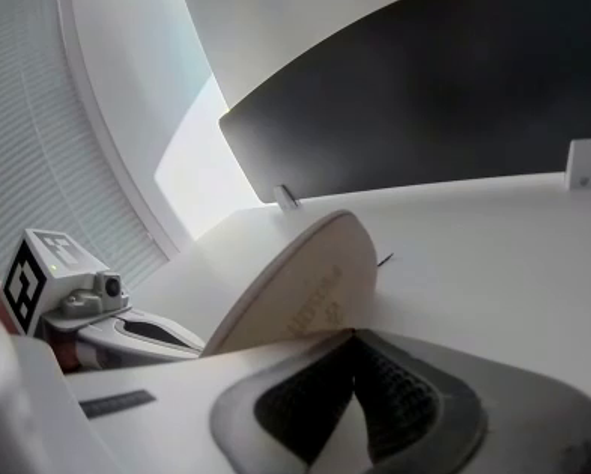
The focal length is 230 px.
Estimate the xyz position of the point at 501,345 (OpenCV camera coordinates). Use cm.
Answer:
(12.7, 7.6, 10.1)

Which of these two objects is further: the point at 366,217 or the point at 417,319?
the point at 366,217

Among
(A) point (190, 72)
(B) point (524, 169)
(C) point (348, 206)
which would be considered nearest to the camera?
(B) point (524, 169)

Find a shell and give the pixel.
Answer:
(295, 282)

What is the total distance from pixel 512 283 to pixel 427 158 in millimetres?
198

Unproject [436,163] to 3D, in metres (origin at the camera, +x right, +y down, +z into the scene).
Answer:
(0.185, -0.099, 0.252)

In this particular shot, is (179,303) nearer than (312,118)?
No

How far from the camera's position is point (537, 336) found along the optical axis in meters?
0.087

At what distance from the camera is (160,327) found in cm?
20.7

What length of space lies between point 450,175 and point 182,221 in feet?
2.423

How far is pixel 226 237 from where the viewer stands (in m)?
0.598

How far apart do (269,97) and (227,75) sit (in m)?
0.418

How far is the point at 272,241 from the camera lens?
0.431 meters

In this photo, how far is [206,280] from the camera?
0.436 m

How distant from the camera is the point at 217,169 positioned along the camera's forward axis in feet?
2.540

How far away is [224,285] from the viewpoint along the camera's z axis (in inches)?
15.12

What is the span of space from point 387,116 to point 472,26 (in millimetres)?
151

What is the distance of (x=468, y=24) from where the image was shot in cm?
12.7
